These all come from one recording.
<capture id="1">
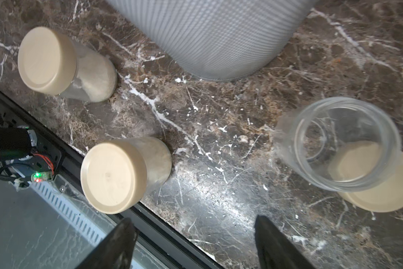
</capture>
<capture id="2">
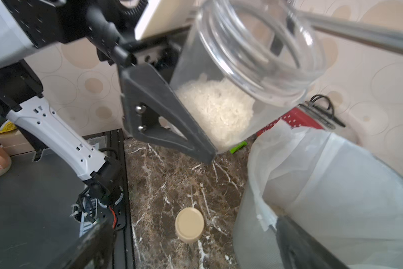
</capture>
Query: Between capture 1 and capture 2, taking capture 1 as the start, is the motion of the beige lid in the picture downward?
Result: yes
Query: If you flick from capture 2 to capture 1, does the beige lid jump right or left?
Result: left
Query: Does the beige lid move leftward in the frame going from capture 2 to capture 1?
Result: yes
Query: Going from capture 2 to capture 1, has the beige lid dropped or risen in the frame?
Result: risen
